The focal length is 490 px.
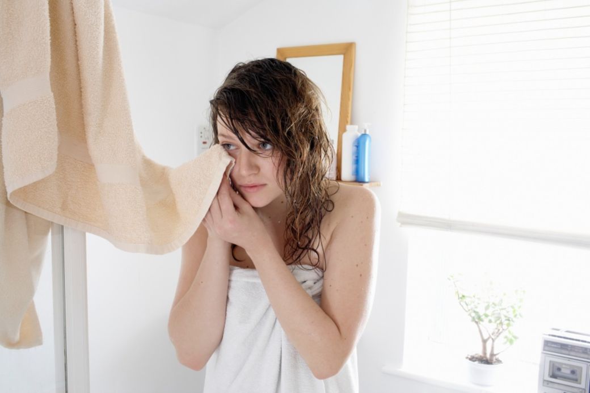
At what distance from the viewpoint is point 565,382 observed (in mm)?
1759

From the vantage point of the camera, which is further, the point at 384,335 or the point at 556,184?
the point at 384,335

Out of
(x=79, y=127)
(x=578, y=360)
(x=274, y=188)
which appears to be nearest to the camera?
(x=79, y=127)

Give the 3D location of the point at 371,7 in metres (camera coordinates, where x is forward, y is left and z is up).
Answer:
(2.14, -0.33, 0.82)

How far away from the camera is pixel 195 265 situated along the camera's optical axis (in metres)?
1.19

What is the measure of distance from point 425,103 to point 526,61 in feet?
1.32

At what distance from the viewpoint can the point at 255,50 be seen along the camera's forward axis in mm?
2459

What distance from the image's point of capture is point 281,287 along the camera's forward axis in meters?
1.01

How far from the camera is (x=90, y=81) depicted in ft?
2.16

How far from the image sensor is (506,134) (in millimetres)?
1904

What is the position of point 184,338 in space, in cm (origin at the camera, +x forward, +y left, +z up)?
(112, 25, -32)

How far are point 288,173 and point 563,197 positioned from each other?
4.10ft

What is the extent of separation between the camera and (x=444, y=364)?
7.22 feet

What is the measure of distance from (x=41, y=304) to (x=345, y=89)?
1.76m

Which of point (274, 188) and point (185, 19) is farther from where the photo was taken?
point (185, 19)

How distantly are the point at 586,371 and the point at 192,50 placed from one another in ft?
6.90

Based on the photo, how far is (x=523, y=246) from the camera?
6.83 ft

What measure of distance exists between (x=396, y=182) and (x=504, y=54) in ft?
2.17

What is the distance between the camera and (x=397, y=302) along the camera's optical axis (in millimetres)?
2180

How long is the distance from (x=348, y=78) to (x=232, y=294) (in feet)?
4.42

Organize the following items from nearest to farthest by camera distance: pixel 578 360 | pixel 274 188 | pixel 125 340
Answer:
pixel 274 188, pixel 578 360, pixel 125 340

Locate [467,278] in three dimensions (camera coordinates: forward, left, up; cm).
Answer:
(216, -75, -36)

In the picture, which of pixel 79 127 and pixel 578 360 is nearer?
pixel 79 127
